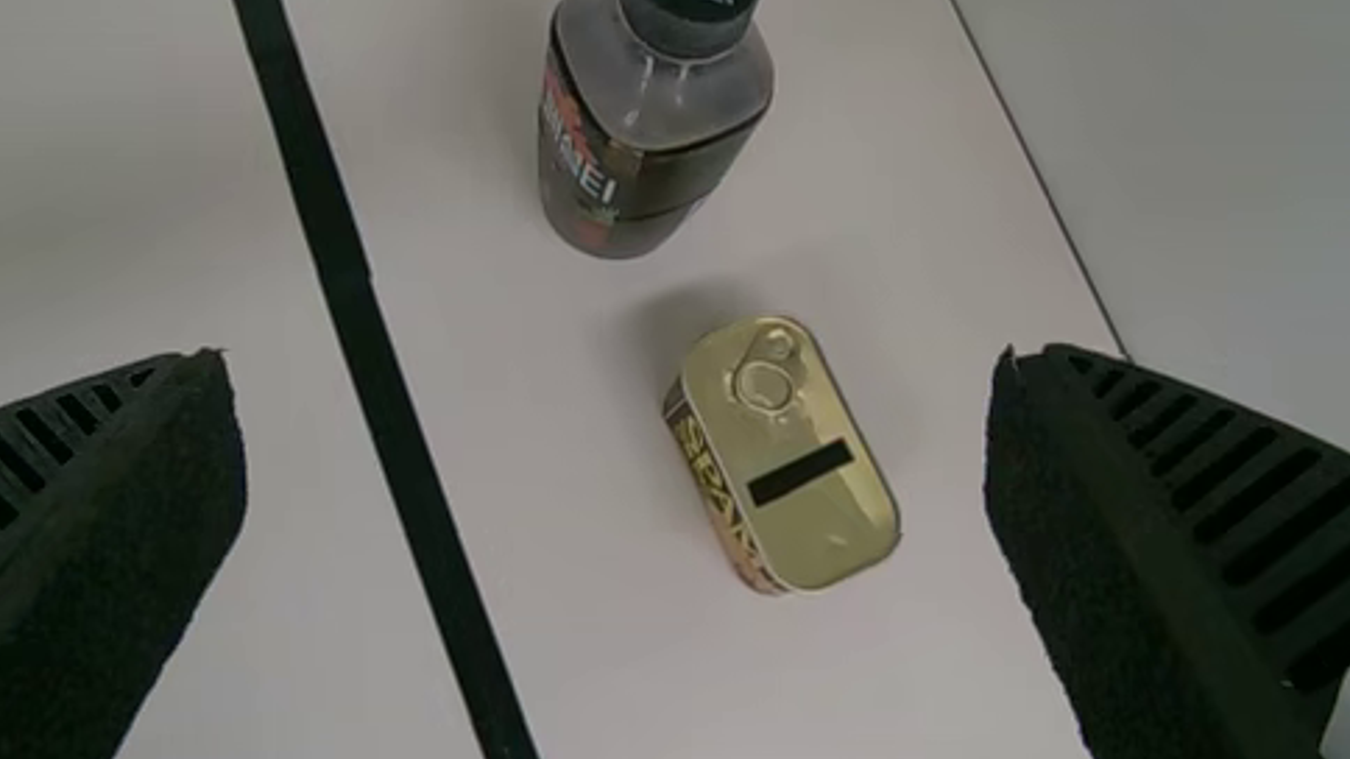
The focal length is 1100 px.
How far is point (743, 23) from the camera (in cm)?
31.8
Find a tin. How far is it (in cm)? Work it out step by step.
Pixel: (782, 456)
Endpoints: (715, 334), (838, 581)
Size in pixels = sqrt((838 - 715)^2 + (581 - 334)^2) = 276 px
Real size: about 9.9 cm
Distance = focal length * real size / size in pixels = 1100 * 9.9 / 276 = 39.5 cm
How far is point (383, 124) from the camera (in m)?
0.453
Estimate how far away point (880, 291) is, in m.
0.479
